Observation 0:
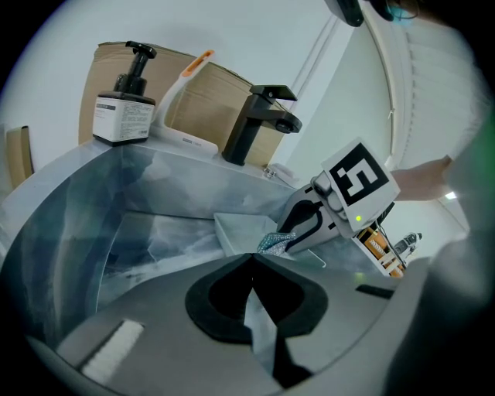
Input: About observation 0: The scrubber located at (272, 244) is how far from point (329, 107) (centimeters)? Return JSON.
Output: {"estimate_cm": 50.8}
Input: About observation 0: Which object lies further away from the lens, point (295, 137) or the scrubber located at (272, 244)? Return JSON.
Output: {"estimate": "point (295, 137)"}
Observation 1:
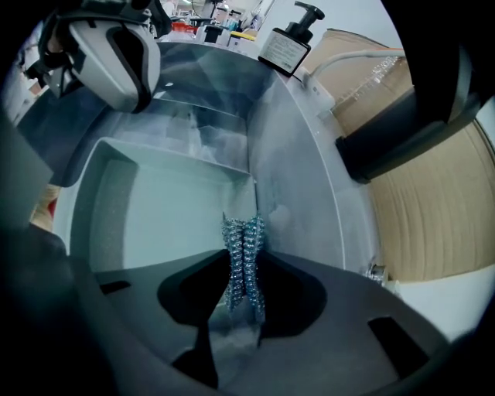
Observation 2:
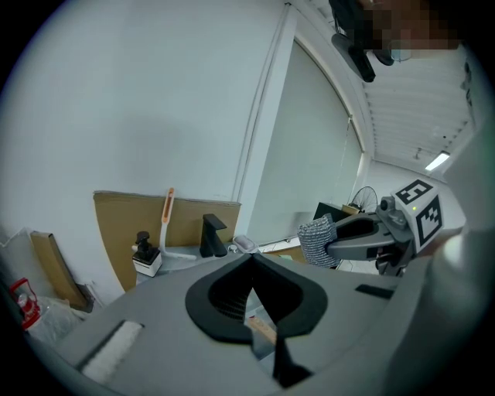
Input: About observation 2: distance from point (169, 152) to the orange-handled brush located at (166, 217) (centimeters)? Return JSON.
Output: {"estimate_cm": 23.0}
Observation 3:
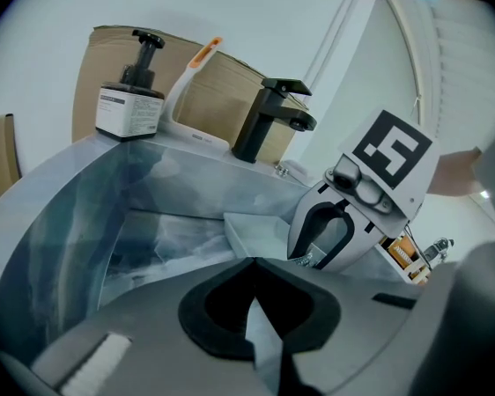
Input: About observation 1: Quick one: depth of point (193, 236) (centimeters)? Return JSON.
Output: {"estimate_cm": 13.2}
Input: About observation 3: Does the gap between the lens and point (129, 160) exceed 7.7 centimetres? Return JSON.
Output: {"estimate": true}
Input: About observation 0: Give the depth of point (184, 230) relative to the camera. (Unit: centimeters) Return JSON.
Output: {"estimate_cm": 20.9}
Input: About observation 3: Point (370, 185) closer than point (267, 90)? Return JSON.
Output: {"estimate": true}
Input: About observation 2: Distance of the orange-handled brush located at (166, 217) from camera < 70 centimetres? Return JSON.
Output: {"estimate": true}
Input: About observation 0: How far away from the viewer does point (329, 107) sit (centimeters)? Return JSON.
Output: {"estimate_cm": 31.7}
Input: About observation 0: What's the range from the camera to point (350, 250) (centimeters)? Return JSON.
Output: {"estimate_cm": 19.2}
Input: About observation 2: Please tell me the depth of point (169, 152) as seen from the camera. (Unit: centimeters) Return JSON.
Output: {"estimate_cm": 35.9}
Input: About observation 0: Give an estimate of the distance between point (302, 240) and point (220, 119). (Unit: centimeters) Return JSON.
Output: {"estimate_cm": 32.7}
